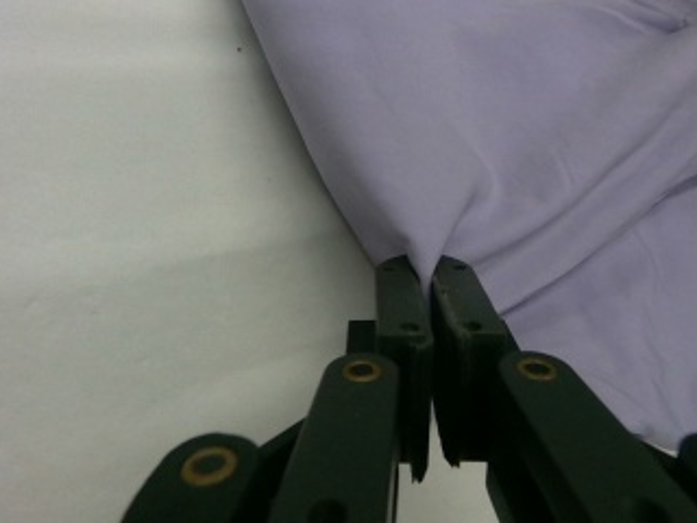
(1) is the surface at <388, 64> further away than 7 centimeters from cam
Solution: Yes.
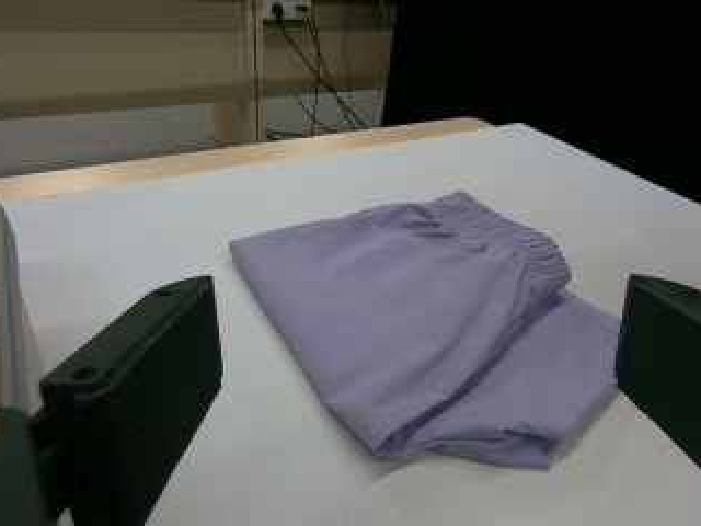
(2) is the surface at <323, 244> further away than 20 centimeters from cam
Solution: Yes.
